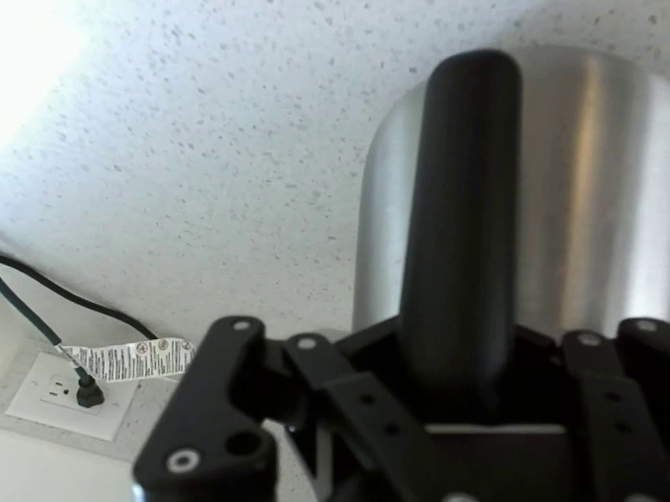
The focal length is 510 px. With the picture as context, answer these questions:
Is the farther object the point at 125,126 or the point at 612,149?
the point at 125,126

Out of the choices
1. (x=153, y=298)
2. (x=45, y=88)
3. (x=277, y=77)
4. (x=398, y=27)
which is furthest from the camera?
(x=153, y=298)

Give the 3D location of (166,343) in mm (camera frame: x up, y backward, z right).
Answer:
(-95, -522, -173)

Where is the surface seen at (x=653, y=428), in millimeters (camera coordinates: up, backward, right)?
(-29, -85, 52)

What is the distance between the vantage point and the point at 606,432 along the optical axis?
0.08 m

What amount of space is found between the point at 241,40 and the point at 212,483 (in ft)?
0.73

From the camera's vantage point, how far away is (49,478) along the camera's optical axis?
1.853 feet

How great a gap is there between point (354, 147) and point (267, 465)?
0.745 ft

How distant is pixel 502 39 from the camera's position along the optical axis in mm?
229

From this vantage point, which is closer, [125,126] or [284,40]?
[284,40]

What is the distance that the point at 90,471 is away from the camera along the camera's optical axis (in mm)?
579

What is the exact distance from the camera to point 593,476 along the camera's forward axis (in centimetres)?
7.4

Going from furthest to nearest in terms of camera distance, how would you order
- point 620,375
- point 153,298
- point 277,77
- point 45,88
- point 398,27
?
point 153,298 → point 45,88 → point 277,77 → point 398,27 → point 620,375

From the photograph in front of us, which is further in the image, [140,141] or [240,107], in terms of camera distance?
[140,141]

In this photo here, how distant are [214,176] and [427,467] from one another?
0.29 meters

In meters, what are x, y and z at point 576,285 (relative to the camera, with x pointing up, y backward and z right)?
(-0.011, -0.164, 0.077)

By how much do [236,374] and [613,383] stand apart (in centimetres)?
7.4

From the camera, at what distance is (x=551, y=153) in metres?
0.18

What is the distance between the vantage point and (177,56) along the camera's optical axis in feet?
0.88

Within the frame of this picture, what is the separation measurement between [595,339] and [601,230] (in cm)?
5.9

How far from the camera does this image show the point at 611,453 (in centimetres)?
7.9

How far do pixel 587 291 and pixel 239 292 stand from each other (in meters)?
0.32

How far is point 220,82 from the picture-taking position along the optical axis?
10.80 inches
